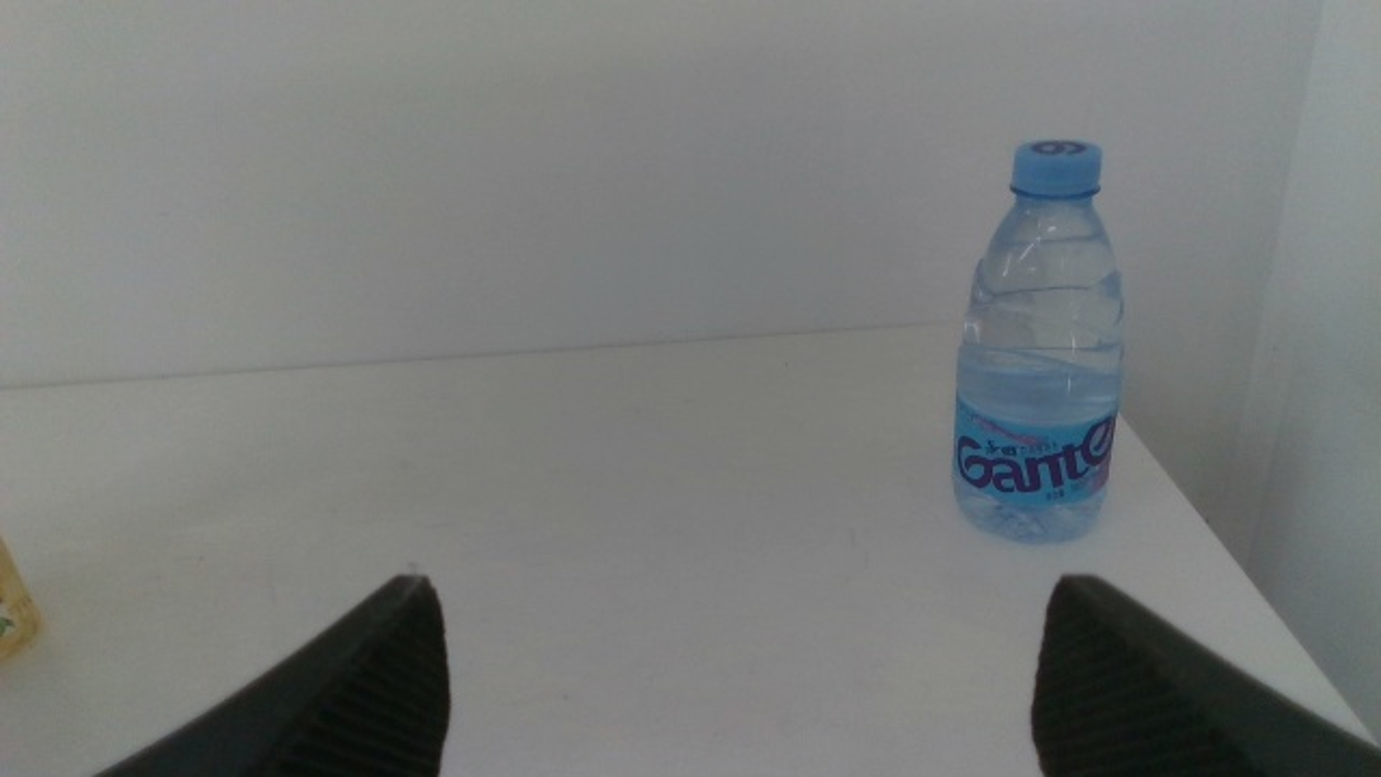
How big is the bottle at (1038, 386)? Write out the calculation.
True size ≈ 16.0 cm
Edge pixels: (1031, 542), (1050, 141)
Size in pixels = sqrt((1050 - 1031)^2 + (542 - 141)^2) = 401 px
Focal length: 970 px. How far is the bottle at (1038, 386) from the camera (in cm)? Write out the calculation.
Depth = focal length * true size / size in pixels = 970 * 16.0 / 401 = 38.7 cm
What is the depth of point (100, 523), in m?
0.485
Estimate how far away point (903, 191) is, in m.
0.576
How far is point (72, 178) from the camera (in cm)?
57.3
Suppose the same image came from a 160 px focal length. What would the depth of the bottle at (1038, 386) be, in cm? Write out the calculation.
Depth = focal length * true size / size in pixels = 160 * 16.0 / 401 = 6.4 cm
